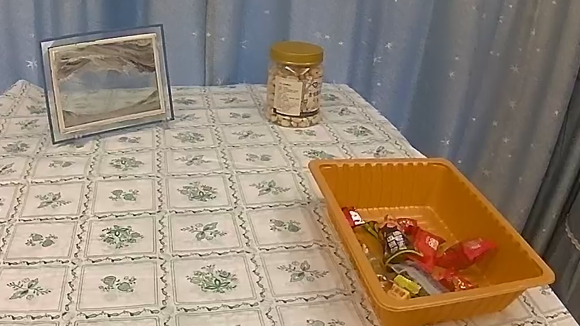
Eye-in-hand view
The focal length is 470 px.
> Which side of the red snack packet near column 463, row 253, right or left as the camera sees it, would you poke so that it slides closer to the gold-lidded nut jar?
A: left
B: right
B
> Reading this image like a line of English text, which would you reach first, the red snack packet near column 463, row 253 or the gold-lidded nut jar?
A: the gold-lidded nut jar
B: the red snack packet
A
> If they were matching objects, which would take up more pixels in this wrist-camera shot, the gold-lidded nut jar or the red snack packet near column 463, row 253?
A: the gold-lidded nut jar
B: the red snack packet
B
> If a point cloud filter discards everything nearer than a cutoff distance, which of the gold-lidded nut jar or the red snack packet near column 463, row 253 could survive while the other is cut?
A: the red snack packet
B: the gold-lidded nut jar
B
